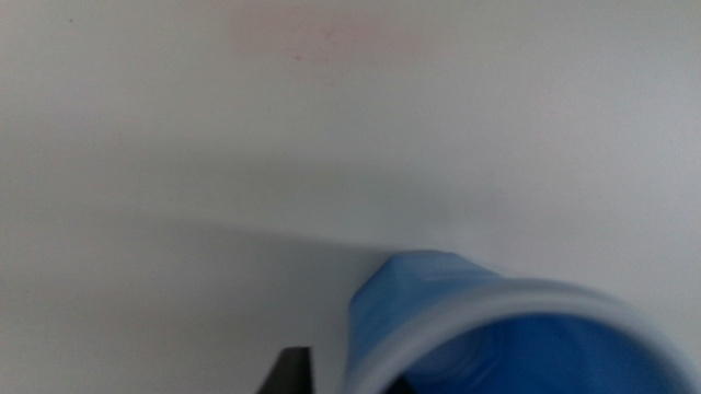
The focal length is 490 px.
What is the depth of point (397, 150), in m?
0.152
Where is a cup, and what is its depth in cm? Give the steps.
Location: (515, 328)
Endpoints: (348, 322), (645, 322)
Span in pixels = 645 - 348 = 297 px
Real span ≈ 9.8 cm
Distance = focal length * real span / span in pixels = 490 * 9.8 / 297 = 16.2 cm
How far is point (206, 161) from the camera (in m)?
0.152
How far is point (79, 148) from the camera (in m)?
0.151
